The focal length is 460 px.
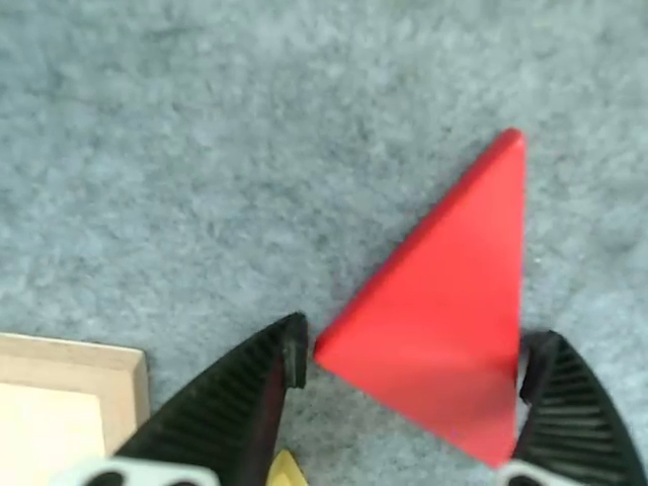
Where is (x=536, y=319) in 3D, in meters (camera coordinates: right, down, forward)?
(0.050, 0.019, 0.114)

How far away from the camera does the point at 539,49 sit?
0.288 ft

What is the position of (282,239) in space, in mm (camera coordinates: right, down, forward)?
(-13, -1, 107)

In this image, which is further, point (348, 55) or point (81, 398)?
point (81, 398)

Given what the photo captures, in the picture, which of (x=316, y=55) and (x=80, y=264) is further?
(x=80, y=264)

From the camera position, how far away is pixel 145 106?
9.5 cm

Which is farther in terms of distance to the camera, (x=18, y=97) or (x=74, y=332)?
(x=74, y=332)

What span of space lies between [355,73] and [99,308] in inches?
3.37

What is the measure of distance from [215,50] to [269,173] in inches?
1.04

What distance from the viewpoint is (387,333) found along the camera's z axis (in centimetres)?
10.6

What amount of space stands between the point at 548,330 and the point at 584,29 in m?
0.069

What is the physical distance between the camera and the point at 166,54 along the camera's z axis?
3.57 inches

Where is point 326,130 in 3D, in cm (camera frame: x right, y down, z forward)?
(-0.2, -2.4, 9.6)

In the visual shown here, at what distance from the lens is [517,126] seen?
0.309 ft

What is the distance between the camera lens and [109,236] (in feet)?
0.354

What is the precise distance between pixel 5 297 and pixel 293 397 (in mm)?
79

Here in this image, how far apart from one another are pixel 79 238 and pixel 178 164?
1.26 inches

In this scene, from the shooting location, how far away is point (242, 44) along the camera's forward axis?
0.089 meters

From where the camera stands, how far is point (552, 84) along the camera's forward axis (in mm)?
90

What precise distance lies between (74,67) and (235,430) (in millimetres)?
78

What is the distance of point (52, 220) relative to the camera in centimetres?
10.7
